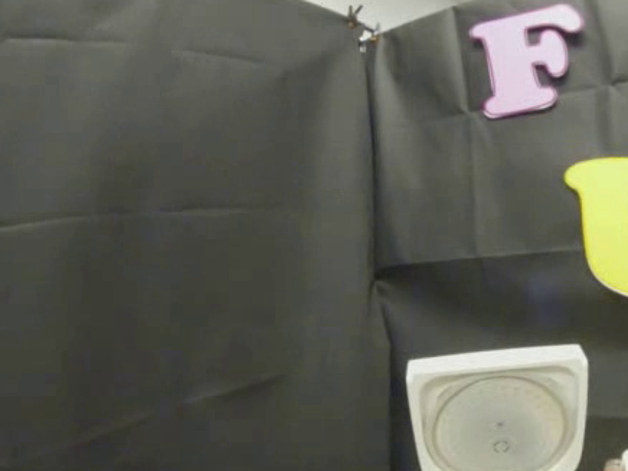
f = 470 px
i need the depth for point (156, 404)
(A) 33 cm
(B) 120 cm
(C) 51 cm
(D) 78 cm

D

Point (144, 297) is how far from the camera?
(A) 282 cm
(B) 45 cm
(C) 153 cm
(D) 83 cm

D

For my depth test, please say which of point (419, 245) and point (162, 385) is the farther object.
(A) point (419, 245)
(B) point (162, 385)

A

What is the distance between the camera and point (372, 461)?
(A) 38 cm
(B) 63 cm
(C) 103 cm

C

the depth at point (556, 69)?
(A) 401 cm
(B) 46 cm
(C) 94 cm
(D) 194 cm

C

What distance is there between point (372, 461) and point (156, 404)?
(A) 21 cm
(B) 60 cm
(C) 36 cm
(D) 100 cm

B

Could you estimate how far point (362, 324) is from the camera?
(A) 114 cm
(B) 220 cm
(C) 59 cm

A

